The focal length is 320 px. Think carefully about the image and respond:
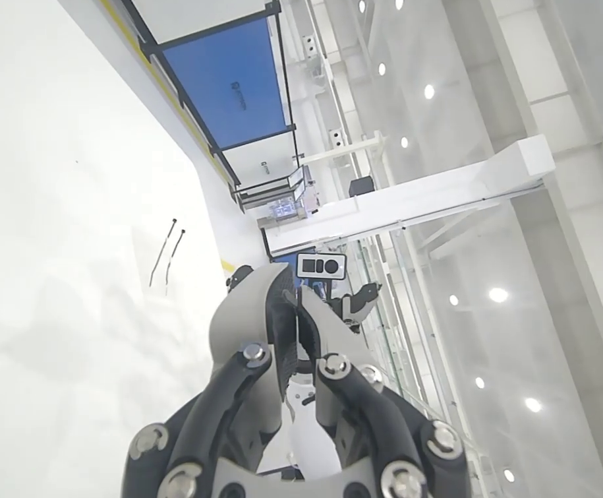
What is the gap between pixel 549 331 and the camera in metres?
2.921

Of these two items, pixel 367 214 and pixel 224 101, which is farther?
pixel 367 214

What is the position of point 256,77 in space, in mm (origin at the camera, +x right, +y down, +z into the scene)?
(-358, -1321, 2492)

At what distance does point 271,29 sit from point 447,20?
97.74 inches

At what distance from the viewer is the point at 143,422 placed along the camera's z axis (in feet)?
0.940

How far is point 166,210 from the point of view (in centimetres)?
52.0

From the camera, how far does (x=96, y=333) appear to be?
0.882ft

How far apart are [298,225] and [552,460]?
3819mm

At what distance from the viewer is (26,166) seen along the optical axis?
256 mm

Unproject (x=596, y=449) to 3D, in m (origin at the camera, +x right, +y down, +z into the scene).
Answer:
(2.734, 1.834, 2.514)

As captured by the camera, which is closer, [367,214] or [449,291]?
[367,214]

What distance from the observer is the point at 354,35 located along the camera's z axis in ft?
17.845

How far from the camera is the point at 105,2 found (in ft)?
5.606

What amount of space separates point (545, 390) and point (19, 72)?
14.010ft

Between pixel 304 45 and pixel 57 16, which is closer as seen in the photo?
pixel 57 16

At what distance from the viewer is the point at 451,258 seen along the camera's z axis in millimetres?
4315

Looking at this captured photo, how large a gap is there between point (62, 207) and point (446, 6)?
4.624 metres

